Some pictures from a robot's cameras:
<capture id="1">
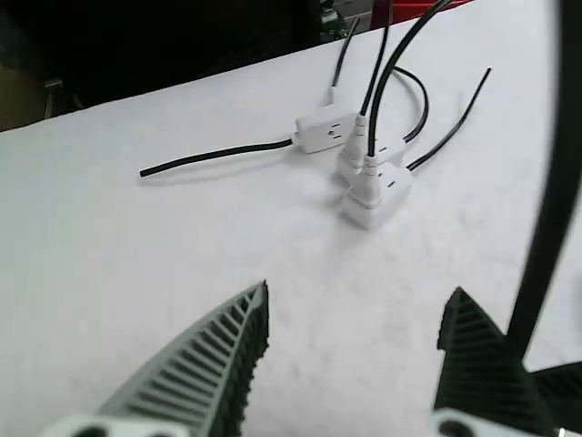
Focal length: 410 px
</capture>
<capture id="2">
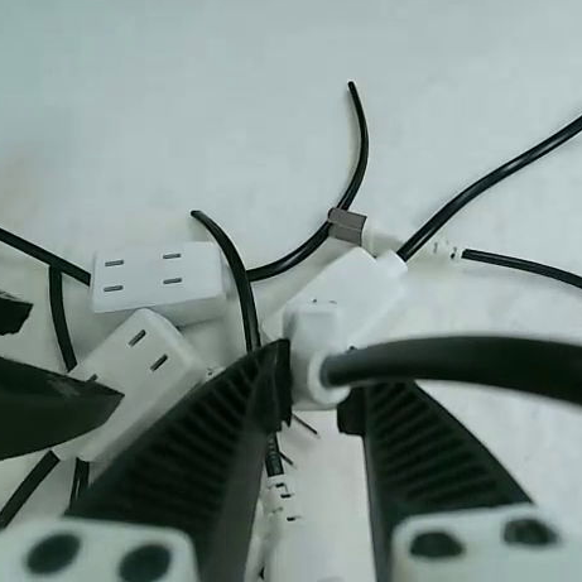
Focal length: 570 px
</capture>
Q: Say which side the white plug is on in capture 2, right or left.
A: Left.
